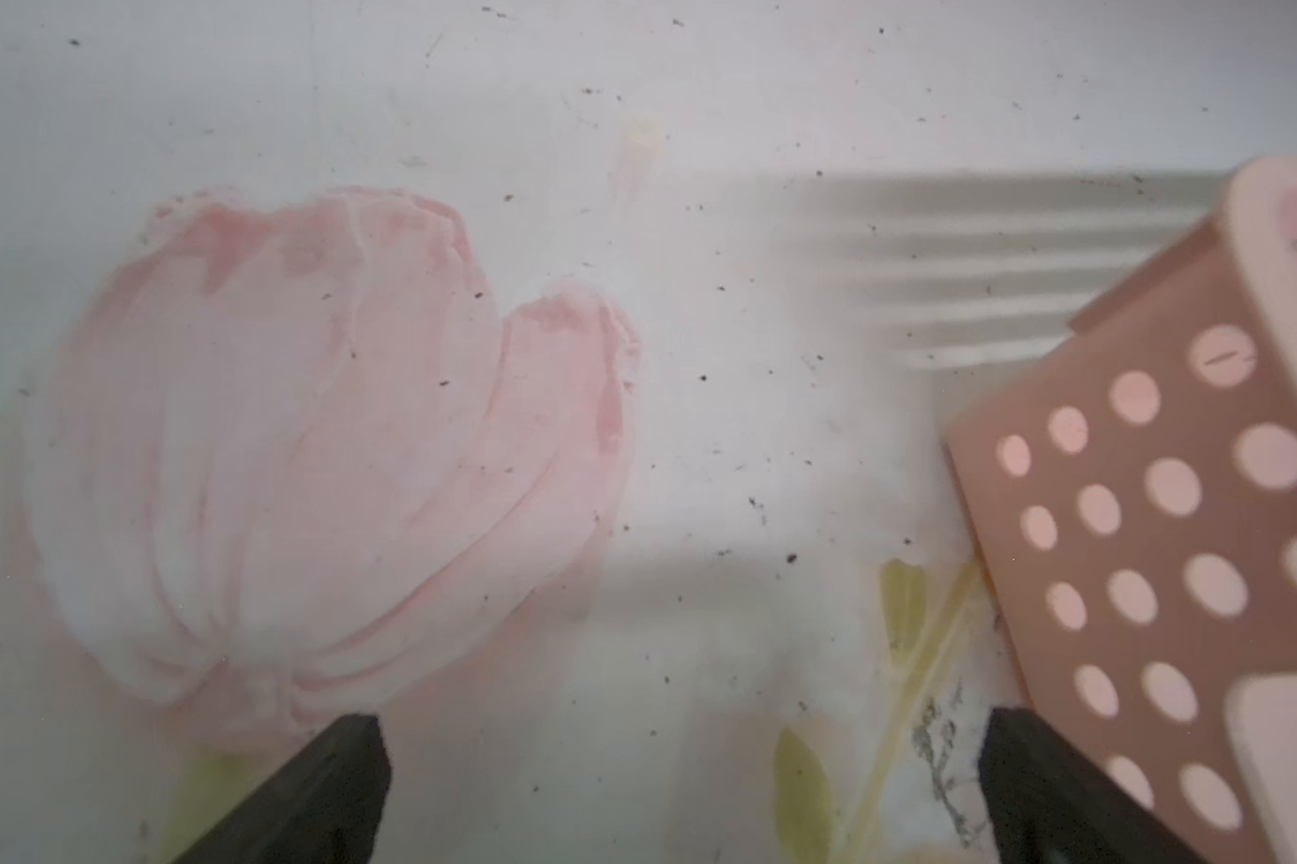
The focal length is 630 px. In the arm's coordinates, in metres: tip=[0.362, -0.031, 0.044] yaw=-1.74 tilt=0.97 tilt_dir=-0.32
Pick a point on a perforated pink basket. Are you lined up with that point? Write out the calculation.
Perforated pink basket: pixel (1288, 477)
Going straight down, the gripper lands at: (657, 748)
Offset right in the image ≈ 0.067 m
Offset up in the image ≈ 0.029 m
Image right, in the arm's axes = (cos(yaw), sin(yaw)) = (cos(-1.74), sin(-1.74)) = (-0.168, -0.986)
Image up, in the arm's axes = (-sin(yaw), cos(yaw)) = (0.986, -0.168)
Move = offset right * image right + offset up * image up = 0.067 * (-0.168, -0.986) + 0.029 * (0.986, -0.168) = (0.017, -0.071) m
Goal = tip + move = (0.362, -0.031) + (0.017, -0.071) = (0.379, -0.102) m
Length of the move = sqrt(0.017^2 + (-0.071)^2) = 0.073 m
Lined up (within 0.02 m)? 0.073 >= 0.02, so no
